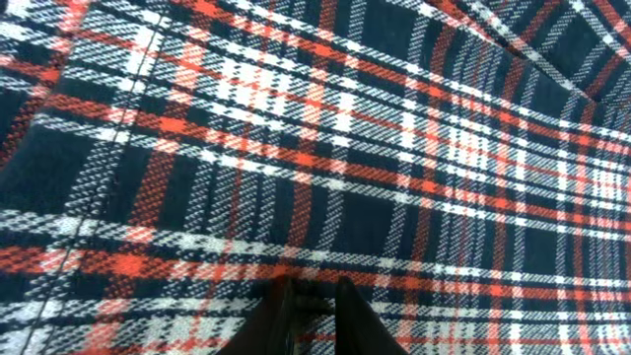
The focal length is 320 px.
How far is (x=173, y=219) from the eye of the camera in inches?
1.11

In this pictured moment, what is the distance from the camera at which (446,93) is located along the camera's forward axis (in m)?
0.046

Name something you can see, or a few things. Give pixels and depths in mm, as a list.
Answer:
- plaid garment [325, 148]: 37 mm

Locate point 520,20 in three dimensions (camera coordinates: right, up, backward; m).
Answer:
(0.030, 0.023, -0.047)

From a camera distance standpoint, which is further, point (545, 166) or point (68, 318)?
point (545, 166)

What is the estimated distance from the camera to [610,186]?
57mm

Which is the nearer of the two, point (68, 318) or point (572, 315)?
point (68, 318)

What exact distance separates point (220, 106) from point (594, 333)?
66 millimetres

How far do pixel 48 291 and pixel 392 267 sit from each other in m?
0.034

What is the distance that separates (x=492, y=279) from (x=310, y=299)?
0.091 ft

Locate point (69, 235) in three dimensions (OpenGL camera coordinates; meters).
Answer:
(-0.019, -0.004, -0.025)

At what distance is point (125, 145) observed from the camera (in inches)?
1.10

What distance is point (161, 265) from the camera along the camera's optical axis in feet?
0.089

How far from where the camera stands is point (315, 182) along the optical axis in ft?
0.117

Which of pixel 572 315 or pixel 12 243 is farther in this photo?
pixel 572 315

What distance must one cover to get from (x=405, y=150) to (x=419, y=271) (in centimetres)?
1.6

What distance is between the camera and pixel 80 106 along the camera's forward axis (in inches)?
1.08

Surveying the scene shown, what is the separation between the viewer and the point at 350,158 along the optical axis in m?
0.038
